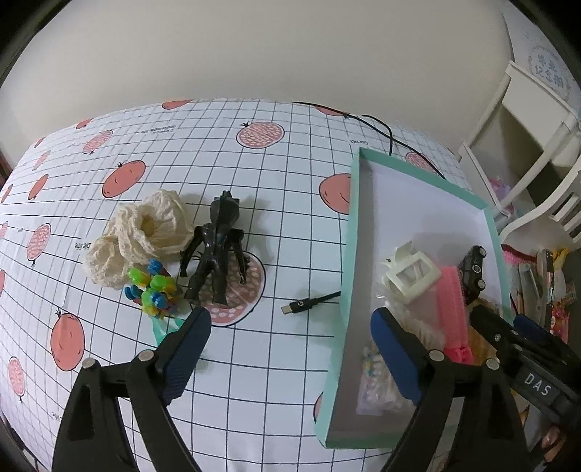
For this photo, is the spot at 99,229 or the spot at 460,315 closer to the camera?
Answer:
The spot at 460,315
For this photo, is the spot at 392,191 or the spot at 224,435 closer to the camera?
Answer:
The spot at 224,435
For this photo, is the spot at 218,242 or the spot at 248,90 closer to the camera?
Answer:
The spot at 218,242
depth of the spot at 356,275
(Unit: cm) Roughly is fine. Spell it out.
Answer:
Nineteen centimetres
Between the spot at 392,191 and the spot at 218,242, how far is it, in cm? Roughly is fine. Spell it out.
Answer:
Twenty centimetres
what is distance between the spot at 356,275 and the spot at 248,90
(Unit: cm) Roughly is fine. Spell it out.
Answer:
Thirty-eight centimetres
